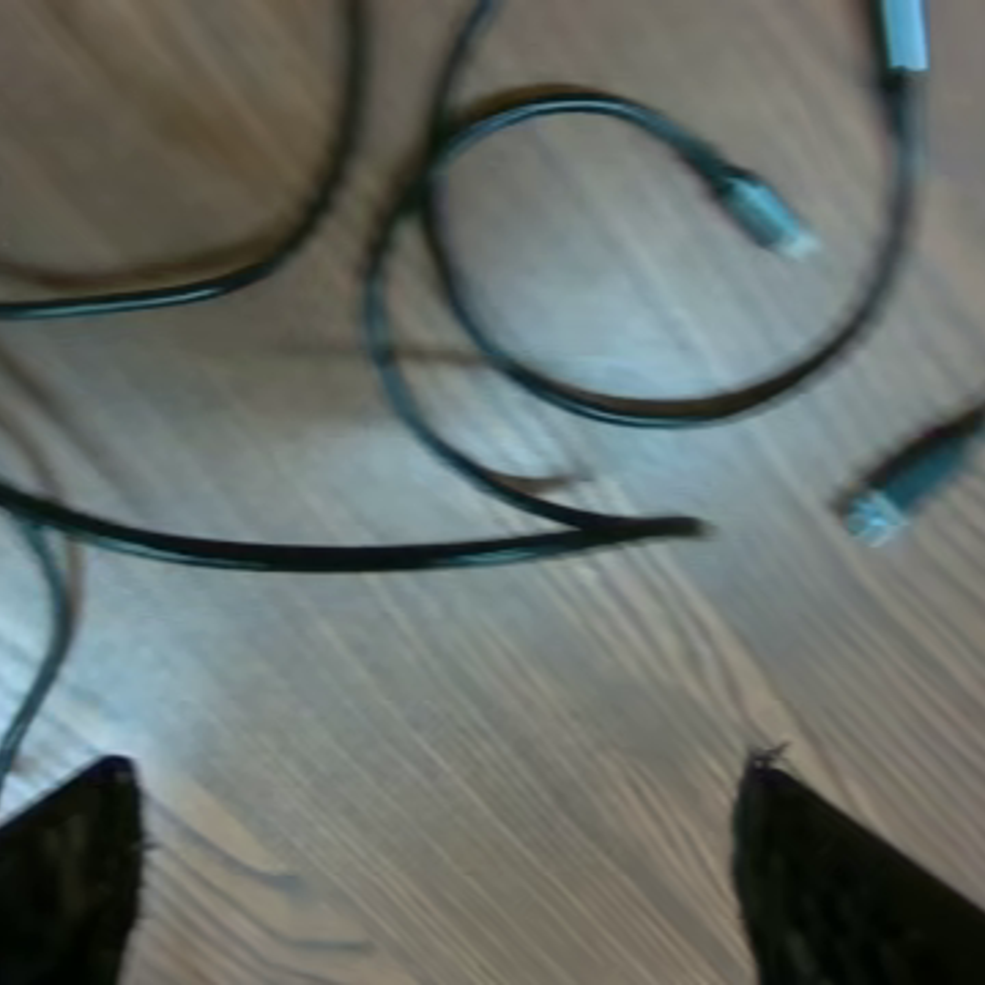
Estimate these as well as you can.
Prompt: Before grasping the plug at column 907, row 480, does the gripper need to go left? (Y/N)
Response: N

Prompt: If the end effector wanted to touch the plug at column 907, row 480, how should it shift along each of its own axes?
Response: 135 mm to the right / 39 mm down / 166 mm forward

